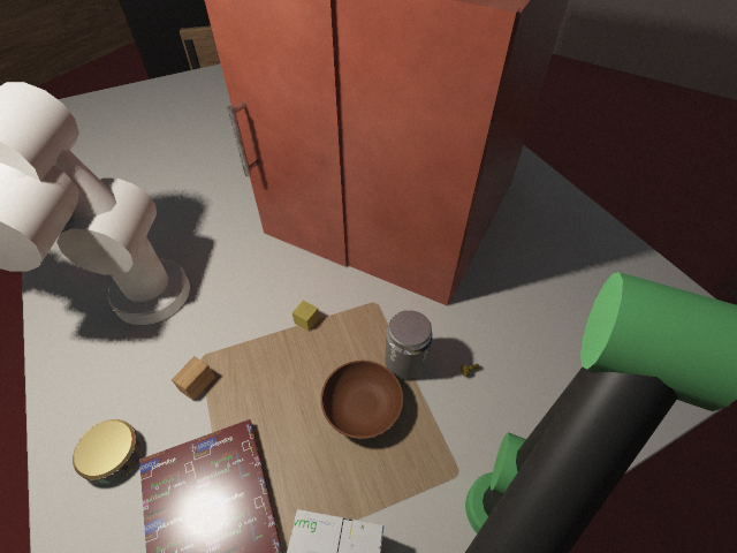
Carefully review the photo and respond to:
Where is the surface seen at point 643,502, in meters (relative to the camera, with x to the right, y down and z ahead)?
(0.831, 0.684, 1.350)

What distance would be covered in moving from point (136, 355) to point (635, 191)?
2.366m

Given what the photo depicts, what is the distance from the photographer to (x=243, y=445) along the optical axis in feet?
2.140

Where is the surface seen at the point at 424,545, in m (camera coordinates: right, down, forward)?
(0.074, 0.356, 0.591)

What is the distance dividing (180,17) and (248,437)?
1.698 m

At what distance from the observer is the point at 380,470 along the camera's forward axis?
2.132 feet

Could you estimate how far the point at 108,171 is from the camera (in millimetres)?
1091

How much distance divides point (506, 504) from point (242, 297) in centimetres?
65.6

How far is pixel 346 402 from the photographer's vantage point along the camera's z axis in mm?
711

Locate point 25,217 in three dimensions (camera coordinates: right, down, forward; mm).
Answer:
(-414, -72, 539)

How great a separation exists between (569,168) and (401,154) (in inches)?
80.96

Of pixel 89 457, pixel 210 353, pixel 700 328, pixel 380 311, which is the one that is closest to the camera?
pixel 700 328

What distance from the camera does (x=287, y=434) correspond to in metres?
0.683

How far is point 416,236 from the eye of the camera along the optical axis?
0.744 m

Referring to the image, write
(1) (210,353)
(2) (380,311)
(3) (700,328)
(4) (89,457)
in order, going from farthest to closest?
(2) (380,311) → (1) (210,353) → (4) (89,457) → (3) (700,328)

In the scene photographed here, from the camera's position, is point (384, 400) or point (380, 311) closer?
point (384, 400)

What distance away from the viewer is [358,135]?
652mm

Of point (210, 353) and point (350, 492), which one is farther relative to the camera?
point (210, 353)

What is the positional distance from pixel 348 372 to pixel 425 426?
147 millimetres

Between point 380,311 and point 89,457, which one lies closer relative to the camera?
point 89,457

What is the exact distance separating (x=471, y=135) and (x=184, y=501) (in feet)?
2.020

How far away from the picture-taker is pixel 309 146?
27.81 inches

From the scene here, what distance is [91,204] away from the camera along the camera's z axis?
0.644m
